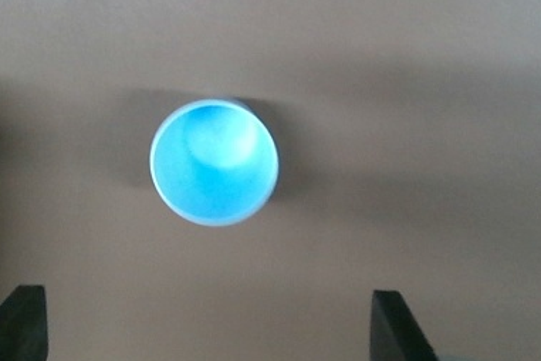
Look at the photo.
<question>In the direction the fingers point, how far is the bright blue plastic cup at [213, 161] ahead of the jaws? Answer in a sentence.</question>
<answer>Counting only the direction the gripper points, the bright blue plastic cup at [213, 161] is ahead of the jaw tips by 24.8 centimetres.</answer>
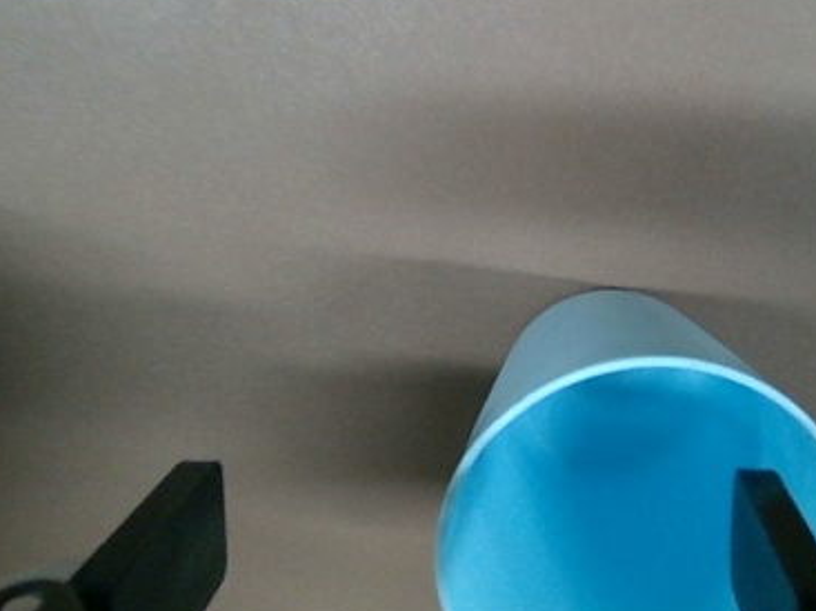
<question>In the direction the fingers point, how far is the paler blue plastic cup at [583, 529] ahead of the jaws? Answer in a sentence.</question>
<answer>Counting only the direction the gripper points, the paler blue plastic cup at [583, 529] is ahead of the jaw tips by 4.7 centimetres.</answer>
